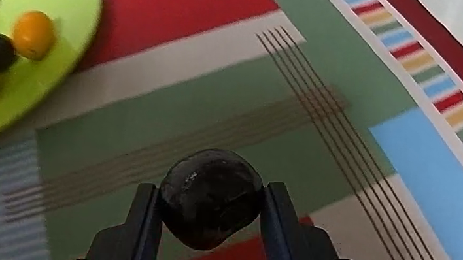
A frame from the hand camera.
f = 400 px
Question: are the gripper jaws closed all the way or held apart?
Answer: They're held apart by the object between them.

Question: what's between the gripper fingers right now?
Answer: a dark, shiny round object

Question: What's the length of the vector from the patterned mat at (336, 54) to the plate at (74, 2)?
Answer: 19.6 cm

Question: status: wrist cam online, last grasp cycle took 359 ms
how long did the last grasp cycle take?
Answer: 359 ms

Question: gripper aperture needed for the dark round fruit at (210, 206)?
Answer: 2.9 cm

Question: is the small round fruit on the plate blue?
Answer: No, the small round fruit on the plate is orange.

